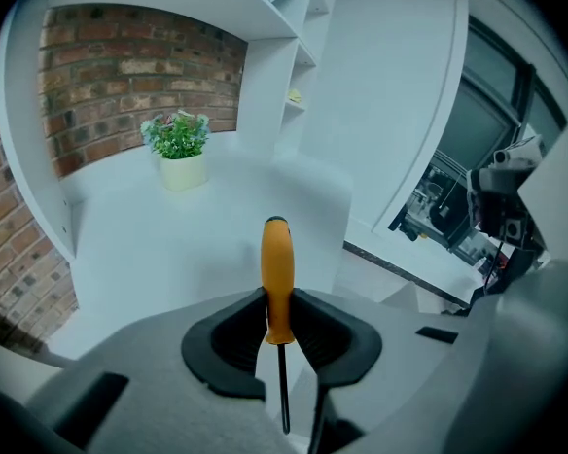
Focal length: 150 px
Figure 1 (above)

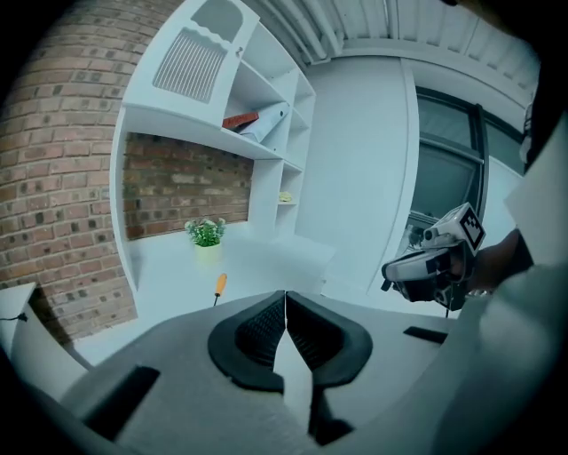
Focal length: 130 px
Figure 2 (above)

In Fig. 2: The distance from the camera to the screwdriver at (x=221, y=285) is 39.3cm.
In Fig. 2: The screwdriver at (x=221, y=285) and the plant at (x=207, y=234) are 21.7cm apart.
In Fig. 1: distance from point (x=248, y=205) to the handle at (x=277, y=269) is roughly 25.3cm
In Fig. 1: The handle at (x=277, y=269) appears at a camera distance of 9.8cm.
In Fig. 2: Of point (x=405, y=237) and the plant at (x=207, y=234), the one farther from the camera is point (x=405, y=237).
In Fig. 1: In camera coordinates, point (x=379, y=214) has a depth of 107.8cm.
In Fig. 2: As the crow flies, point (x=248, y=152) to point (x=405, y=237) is 153.0cm.
